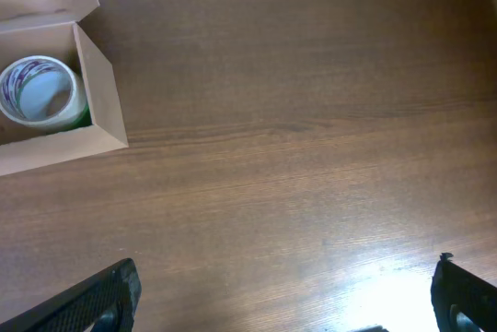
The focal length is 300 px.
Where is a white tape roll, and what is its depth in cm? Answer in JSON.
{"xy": [40, 95], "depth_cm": 40.1}
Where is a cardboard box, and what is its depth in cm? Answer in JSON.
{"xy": [38, 30], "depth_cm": 35.6}
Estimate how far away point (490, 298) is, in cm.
7.0
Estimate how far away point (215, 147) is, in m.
0.454
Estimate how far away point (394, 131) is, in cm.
49.8
